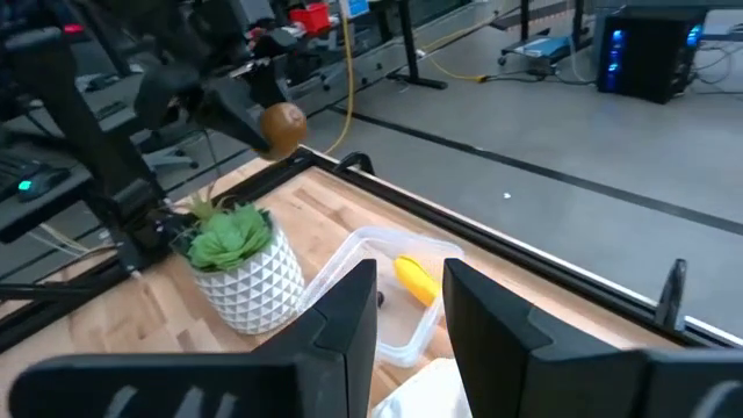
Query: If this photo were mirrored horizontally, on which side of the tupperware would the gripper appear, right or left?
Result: left
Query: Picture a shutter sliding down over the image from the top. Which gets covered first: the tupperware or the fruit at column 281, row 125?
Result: the fruit
